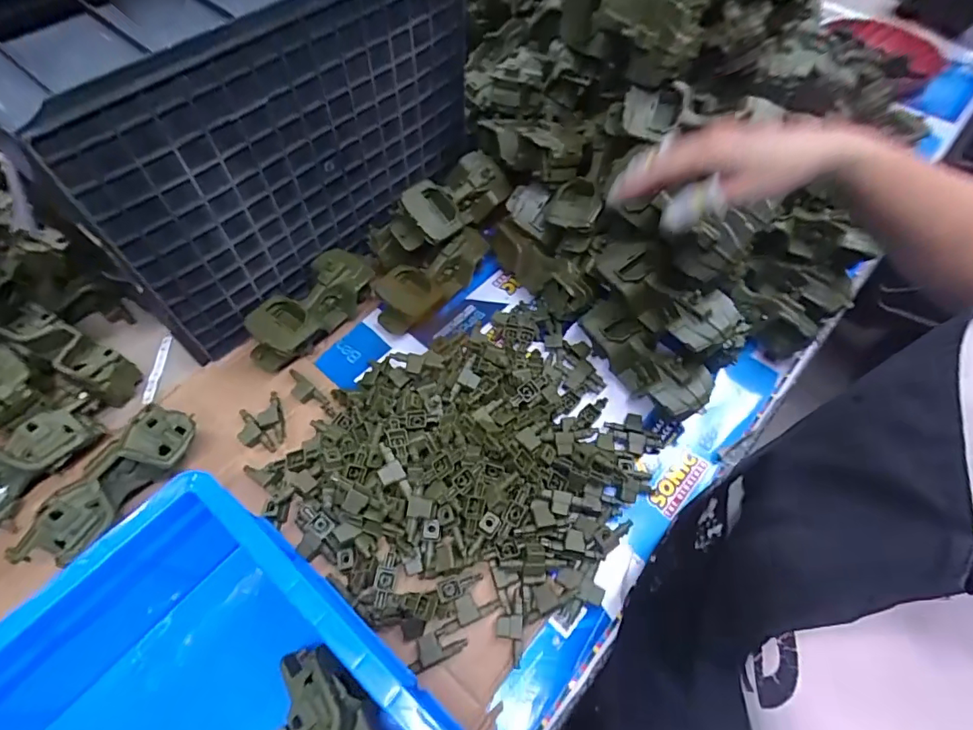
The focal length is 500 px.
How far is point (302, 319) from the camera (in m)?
0.617
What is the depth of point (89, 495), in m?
0.492
